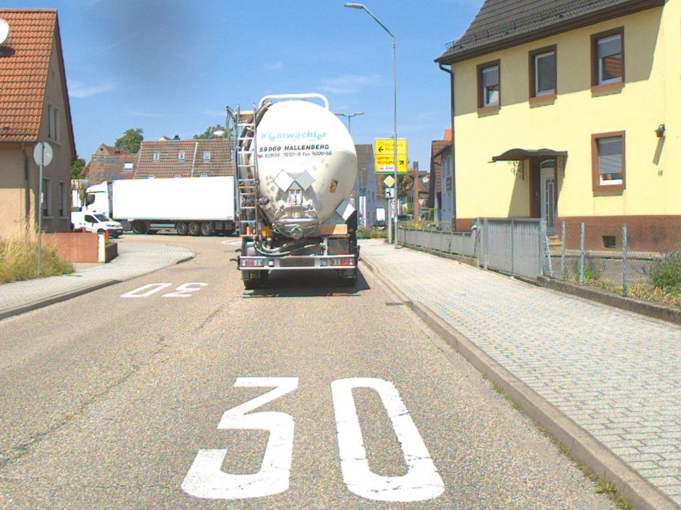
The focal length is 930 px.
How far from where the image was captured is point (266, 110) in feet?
59.3

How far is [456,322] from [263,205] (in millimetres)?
6386

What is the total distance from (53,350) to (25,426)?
4.33 m

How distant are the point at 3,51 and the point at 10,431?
30115 millimetres

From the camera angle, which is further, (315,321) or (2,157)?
(2,157)

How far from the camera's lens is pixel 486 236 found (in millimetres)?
23664

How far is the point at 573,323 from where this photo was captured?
11.8 metres

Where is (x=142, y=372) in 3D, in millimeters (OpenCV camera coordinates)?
(-1959, 1117, 9247)

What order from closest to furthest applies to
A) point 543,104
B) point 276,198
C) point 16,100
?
1. point 276,198
2. point 543,104
3. point 16,100

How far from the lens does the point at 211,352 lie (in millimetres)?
10792

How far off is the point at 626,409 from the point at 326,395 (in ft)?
8.35

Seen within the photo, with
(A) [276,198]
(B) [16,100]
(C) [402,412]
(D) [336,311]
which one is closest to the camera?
(C) [402,412]

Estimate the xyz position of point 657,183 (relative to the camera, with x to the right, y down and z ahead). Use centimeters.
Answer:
(856, -186, 2533)

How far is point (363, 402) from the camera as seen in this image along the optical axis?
7.79 m

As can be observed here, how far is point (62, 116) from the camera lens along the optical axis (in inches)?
1477

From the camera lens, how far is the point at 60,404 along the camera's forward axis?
7629 millimetres

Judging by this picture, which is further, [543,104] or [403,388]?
[543,104]

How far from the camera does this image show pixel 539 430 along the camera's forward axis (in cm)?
683

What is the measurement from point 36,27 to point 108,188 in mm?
37936

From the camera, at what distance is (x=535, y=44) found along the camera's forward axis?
3000 centimetres

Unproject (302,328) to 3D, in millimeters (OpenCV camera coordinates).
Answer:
(-536, 982, 13120)

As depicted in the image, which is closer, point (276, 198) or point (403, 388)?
point (403, 388)

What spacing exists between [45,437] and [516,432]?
334 cm
